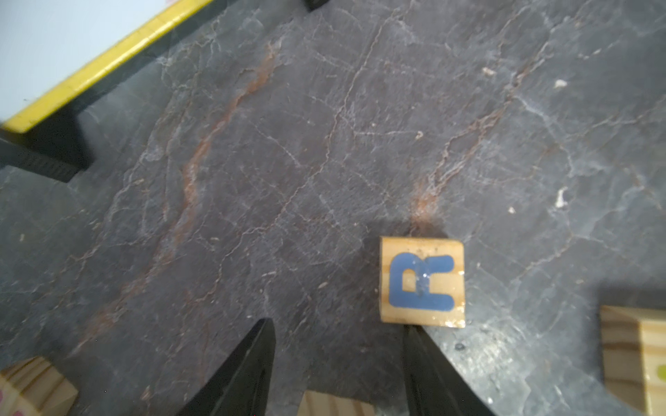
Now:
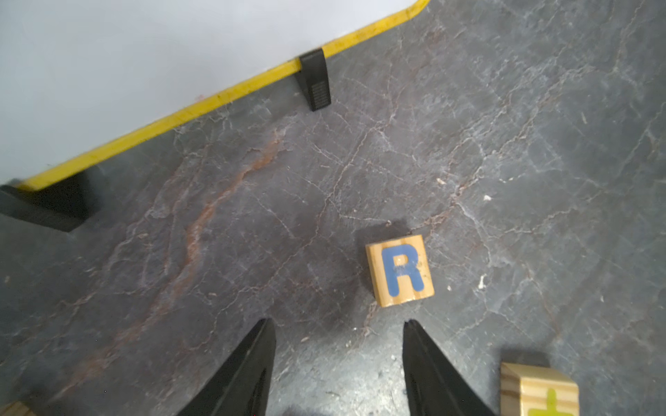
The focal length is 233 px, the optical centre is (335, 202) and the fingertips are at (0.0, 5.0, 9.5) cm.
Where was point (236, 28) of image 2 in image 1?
out of view
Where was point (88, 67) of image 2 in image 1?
out of view
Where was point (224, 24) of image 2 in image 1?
out of view
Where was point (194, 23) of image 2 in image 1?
out of view
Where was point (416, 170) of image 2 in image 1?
[451, 62]
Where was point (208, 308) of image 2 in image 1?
[211, 254]
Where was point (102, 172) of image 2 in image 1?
[95, 120]
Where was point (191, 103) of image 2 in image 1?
[163, 9]
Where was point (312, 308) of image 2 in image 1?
[329, 247]
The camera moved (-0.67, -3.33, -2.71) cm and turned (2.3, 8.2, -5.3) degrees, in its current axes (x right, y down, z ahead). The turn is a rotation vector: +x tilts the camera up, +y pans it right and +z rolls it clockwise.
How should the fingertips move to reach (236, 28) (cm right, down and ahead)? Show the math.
Same point in image 1: out of view, so can't triangulate
Depth by eye ~ 10.3 cm
Right of the camera ~ -4.4 cm
Down from the camera ~ -7.2 cm
Offset = (right, down, depth) - fingertips = (-4.4, -7.2, 10.3) - (0.0, 5.0, 9.5) = (-4.4, -12.2, 0.8) cm
Between the fingers? no
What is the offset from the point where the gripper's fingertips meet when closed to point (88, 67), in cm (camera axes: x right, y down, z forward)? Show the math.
Same point in image 1: out of view, so can't triangulate
Depth by eye ~ 9.1 cm
Right of the camera ~ -9.7 cm
Down from the camera ~ -5.0 cm
Offset = (right, down, depth) - fingertips = (-9.7, -5.0, 9.1) - (0.0, 5.0, 9.5) = (-9.7, -10.0, -0.4) cm
Between the fingers? no
